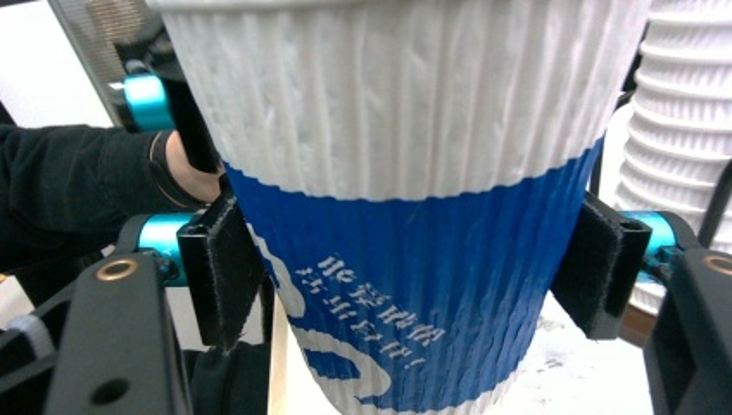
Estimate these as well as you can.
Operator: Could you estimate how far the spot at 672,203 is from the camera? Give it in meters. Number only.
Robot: 0.19
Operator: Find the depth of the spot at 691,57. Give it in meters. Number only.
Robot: 0.16
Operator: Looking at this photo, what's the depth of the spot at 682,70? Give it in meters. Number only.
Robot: 0.17
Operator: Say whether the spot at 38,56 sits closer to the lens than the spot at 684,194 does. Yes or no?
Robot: no
